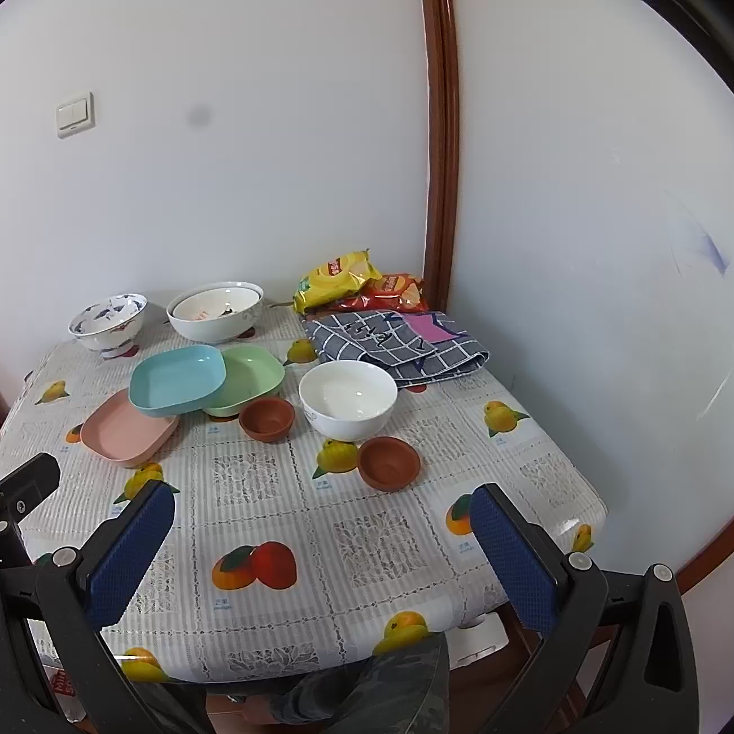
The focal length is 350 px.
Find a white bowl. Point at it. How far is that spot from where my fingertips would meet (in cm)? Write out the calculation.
Where the fingertips would meet: pixel (326, 480), depth ≈ 12.9 cm
White bowl: pixel (348, 398), depth ≈ 47.5 cm
Forward = object depth - fingertip depth = 47.5 - 12.9 = 34.6 cm
Right of the fingertips ≈ 3.4 cm
Down from the fingertips ≈ -1.8 cm
Distance = √(forward² + right² + down²) = √(34.6² + 3.4² + (-1.8)²) = 34.8 cm
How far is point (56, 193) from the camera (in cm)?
50.7
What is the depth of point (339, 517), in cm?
35.0
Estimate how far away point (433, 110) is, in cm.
59.3
